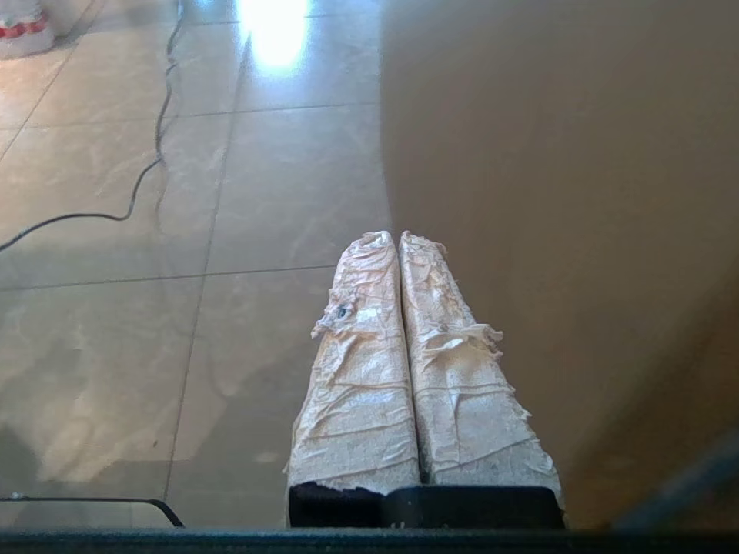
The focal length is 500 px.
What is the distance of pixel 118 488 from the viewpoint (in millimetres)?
730

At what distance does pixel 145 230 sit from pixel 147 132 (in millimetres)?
398

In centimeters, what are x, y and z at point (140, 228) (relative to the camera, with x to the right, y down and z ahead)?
(-51.6, -11.0, 109.6)

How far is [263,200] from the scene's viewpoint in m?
1.151

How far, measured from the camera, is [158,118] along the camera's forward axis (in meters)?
1.385

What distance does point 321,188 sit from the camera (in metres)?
1.178

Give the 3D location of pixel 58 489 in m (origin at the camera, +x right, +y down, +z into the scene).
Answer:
(-0.471, 0.321, 0.726)

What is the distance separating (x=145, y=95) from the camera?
1.476 metres

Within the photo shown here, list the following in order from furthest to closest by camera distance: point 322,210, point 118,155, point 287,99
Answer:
1. point 287,99
2. point 118,155
3. point 322,210

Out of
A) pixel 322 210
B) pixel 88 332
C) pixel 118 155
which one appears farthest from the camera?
pixel 118 155

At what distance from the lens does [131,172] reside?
1227 millimetres

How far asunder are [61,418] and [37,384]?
0.096 m

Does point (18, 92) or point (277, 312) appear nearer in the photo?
point (277, 312)

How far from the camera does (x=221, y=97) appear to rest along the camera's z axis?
4.774ft

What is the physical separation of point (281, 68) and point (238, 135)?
14.51 inches

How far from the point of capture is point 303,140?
4.289 feet

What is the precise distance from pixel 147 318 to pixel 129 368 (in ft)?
0.362

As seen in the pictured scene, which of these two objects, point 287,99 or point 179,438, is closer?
point 179,438

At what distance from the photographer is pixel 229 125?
1356 millimetres

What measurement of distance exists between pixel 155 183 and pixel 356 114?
0.566 meters

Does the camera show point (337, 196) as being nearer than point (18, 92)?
Yes

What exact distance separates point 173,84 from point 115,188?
50.2 cm

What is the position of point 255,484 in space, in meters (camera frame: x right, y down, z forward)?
(-0.171, 0.310, 0.734)
